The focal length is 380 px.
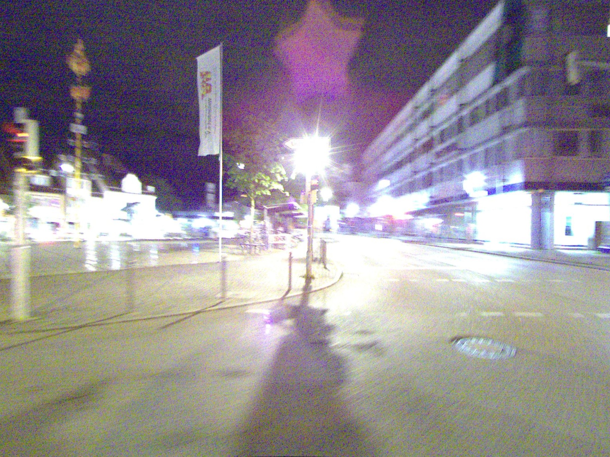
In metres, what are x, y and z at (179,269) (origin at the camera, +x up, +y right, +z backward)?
(-1.19, -3.75, -11.02)

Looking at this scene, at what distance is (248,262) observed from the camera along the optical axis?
41.6 ft

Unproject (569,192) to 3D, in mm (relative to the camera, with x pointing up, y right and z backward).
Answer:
(2156, 16331, -23978)

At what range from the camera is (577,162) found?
76.3 feet

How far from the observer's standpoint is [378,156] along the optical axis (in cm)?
6192

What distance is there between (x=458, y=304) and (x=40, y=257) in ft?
49.3

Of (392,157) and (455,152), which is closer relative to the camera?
(455,152)

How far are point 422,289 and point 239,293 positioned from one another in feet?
14.0

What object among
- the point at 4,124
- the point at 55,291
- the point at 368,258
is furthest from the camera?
the point at 368,258

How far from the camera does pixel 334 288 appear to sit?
8943 mm

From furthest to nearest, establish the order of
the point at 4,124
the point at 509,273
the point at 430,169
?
the point at 430,169 → the point at 509,273 → the point at 4,124

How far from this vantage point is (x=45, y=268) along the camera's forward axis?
35.8 feet

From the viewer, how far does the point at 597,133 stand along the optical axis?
2390 cm

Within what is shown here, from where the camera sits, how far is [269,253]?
1605 cm

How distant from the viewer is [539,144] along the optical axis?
78.2 feet

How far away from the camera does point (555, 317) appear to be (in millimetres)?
6353

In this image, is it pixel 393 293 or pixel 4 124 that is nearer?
pixel 4 124

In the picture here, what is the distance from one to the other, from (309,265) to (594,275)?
26.9ft

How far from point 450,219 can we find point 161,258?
103ft

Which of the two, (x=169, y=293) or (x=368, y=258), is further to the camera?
(x=368, y=258)

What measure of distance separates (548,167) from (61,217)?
2308 inches

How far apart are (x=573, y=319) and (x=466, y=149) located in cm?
2739

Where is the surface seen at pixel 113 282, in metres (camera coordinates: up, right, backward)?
(-1.25, -4.65, -8.90)
